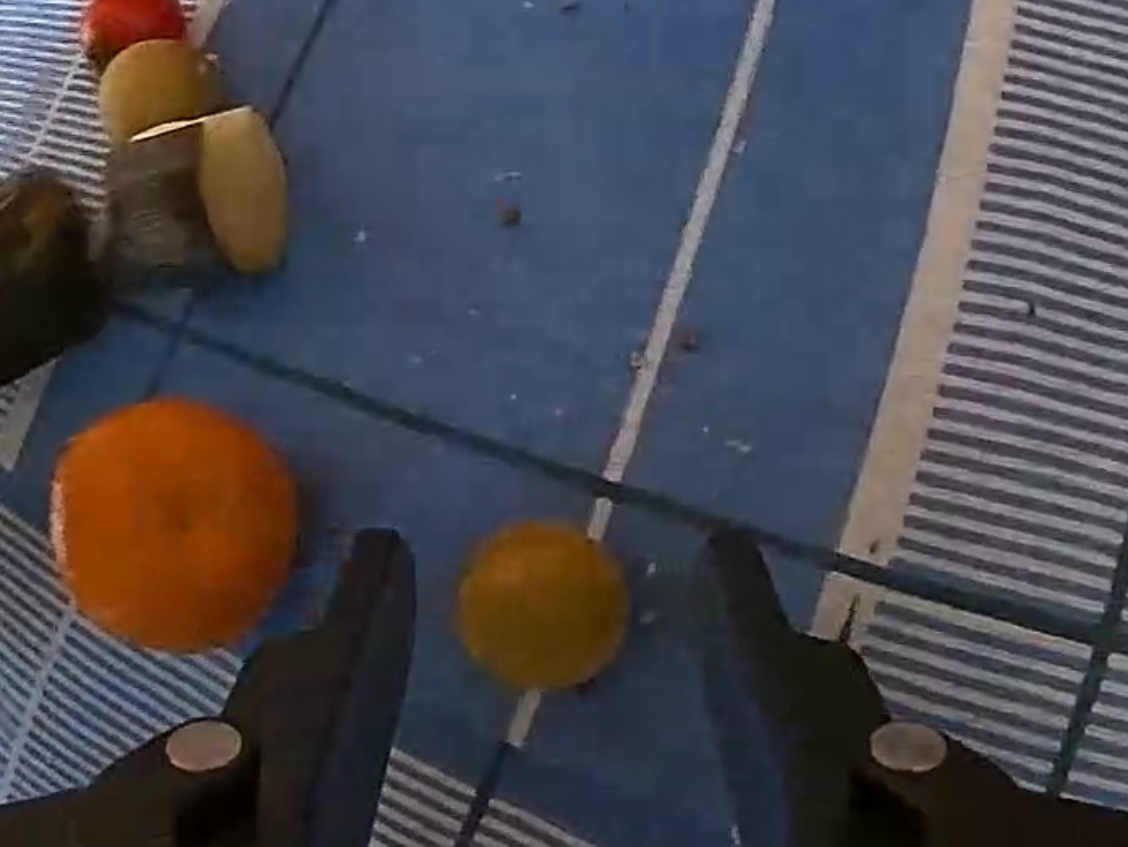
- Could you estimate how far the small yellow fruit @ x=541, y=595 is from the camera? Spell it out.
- thirteen centimetres
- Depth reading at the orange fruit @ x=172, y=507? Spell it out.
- fourteen centimetres
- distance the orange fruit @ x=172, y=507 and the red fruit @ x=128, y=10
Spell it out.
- twelve centimetres
